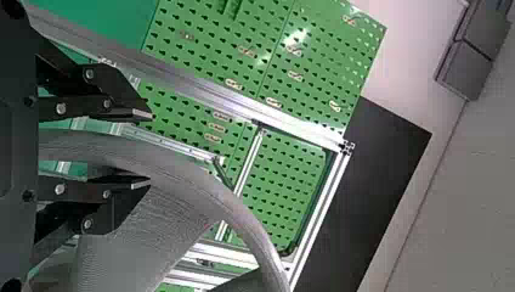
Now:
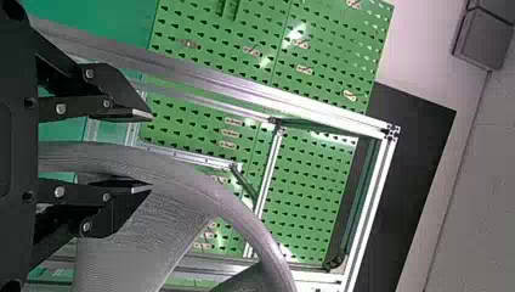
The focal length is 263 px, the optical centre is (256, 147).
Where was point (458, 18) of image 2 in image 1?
[444, 48]
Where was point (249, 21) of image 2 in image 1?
[248, 22]
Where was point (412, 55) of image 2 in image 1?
[398, 75]
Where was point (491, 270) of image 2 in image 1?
[442, 283]
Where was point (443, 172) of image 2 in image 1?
[413, 189]
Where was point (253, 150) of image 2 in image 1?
[236, 146]
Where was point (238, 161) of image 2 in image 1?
[221, 155]
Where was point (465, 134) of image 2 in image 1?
[438, 156]
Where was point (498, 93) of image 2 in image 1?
[471, 121]
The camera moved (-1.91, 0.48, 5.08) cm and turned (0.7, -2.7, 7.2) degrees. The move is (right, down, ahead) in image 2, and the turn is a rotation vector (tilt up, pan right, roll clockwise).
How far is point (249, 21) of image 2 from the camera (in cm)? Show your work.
In image 1: (248, 22)
Lens distortion: small
Corrected for the turn = (248, 22) rotated by (-0.7, 2.7, -7.2) degrees = (245, 27)
Disparity in y = 27 - 21 = 6 px, too small to triangulate
Estimated depth ≈ 108.0 cm
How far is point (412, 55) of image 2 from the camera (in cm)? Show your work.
In image 1: (398, 75)
Lens distortion: small
Corrected for the turn = (398, 75) rotated by (-0.7, 2.7, -7.2) degrees = (404, 58)
Disparity in x = 404 - 412 = -8 px, too small to triangulate
Estimated depth ≈ 145.2 cm
